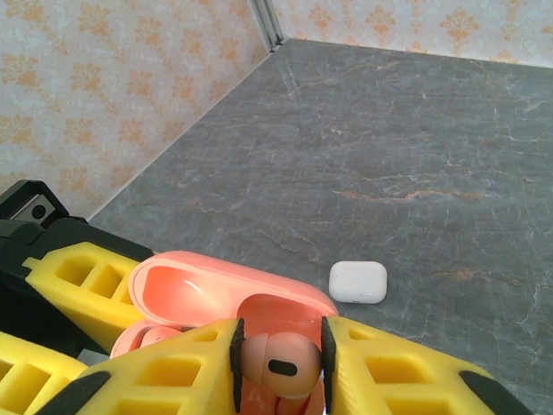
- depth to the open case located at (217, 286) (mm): 100
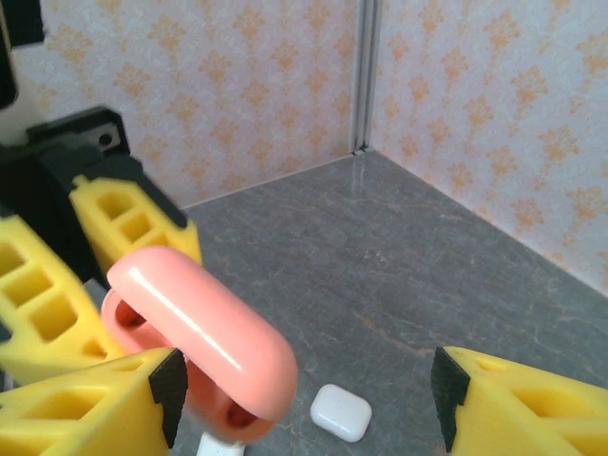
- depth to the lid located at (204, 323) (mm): 94
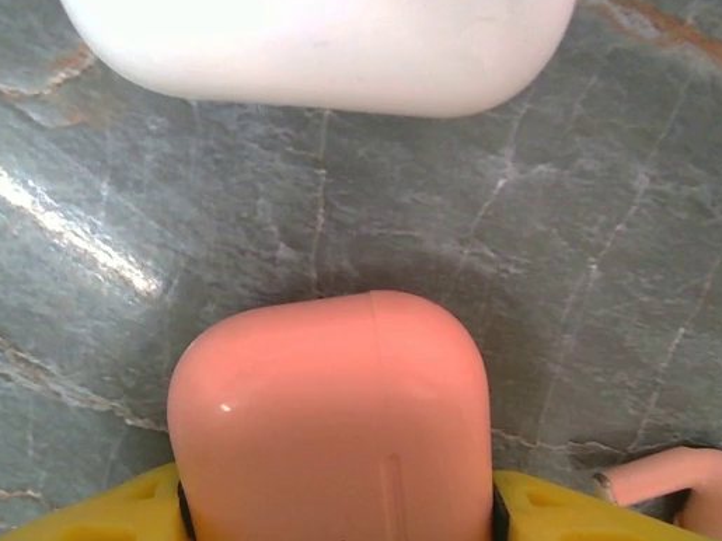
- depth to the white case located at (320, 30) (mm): 61
